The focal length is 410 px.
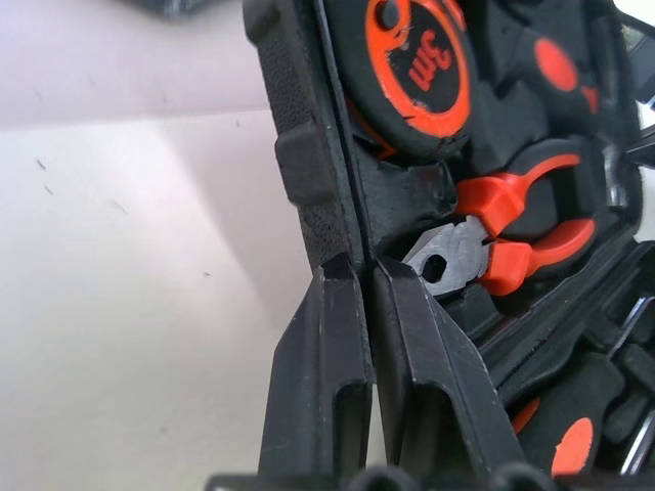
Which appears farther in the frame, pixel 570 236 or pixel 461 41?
pixel 570 236

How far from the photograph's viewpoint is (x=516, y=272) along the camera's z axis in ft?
0.46

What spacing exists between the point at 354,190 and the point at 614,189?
15.7cm

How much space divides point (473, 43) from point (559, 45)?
56mm

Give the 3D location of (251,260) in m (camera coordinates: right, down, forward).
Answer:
(-0.030, 0.005, 0.161)

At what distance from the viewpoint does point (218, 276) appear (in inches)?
5.96

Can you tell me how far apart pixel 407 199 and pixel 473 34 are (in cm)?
7.6

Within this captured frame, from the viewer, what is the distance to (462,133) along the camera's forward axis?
0.413ft

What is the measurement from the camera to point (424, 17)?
118mm

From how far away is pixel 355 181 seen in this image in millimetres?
95

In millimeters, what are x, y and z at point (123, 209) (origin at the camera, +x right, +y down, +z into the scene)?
(-79, -16, 157)

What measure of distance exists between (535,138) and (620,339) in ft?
0.29

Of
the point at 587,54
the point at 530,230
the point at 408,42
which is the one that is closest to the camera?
the point at 408,42

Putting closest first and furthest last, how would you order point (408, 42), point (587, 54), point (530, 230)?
point (408, 42)
point (530, 230)
point (587, 54)

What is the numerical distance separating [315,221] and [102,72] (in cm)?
18.2

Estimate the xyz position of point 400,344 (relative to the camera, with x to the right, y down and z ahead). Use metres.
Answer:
(0.012, 0.016, 0.067)

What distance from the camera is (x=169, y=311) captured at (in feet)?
0.45

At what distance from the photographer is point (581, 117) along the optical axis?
0.579 feet

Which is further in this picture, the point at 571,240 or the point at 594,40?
the point at 594,40

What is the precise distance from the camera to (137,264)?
144 mm

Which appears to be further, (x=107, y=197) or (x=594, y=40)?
(x=594, y=40)

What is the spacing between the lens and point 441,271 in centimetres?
12.4

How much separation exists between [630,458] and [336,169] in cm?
14.5
